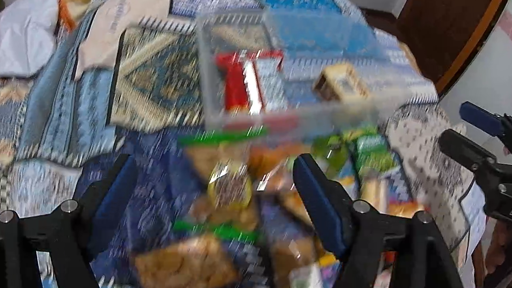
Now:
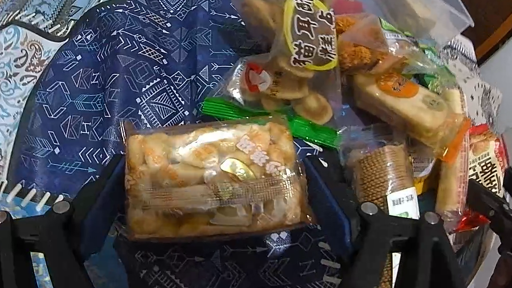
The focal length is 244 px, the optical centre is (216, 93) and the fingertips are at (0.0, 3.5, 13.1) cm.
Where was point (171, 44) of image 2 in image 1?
[154, 180]
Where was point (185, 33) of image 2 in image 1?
[162, 170]
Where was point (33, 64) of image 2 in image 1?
[60, 192]
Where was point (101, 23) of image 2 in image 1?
[104, 167]
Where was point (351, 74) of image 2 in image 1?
[275, 192]
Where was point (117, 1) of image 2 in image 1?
[113, 152]
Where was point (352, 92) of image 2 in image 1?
[278, 202]
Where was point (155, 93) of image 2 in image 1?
[148, 218]
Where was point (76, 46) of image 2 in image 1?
[90, 181]
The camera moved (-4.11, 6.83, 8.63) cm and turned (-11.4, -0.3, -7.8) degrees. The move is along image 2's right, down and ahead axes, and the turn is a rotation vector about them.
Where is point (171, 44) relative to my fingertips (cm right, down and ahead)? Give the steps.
Match in image 1: (154, 180)
Lens distortion: too large to triangulate
Estimated depth ~ 17.0 cm
Right of the camera = (x - centre x) * depth / focal length = (171 - 216) * 17.0 / 244 = -3.1 cm
Down from the camera = (y - centre y) * depth / focal length = (44 - 93) * 17.0 / 244 = -3.4 cm
Offset = (right, down, depth) - fingertips = (-3.1, -3.4, 17.0) - (0.0, 3.5, 13.1) = (-3.1, -6.9, 3.9) cm
Between the fingers? no
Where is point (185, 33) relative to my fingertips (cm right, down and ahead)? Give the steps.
Match in image 1: (162, 170)
Lens distortion: too large to triangulate
Estimated depth ~ 17.5 cm
Right of the camera = (x - centre x) * depth / focal length = (185 - 216) * 17.5 / 244 = -2.2 cm
Down from the camera = (y - centre y) * depth / focal length = (33 - 93) * 17.5 / 244 = -4.3 cm
Offset = (right, down, depth) - fingertips = (-2.2, -4.3, 17.5) - (0.0, 3.5, 13.1) = (-2.2, -7.8, 4.4) cm
Between the fingers? no
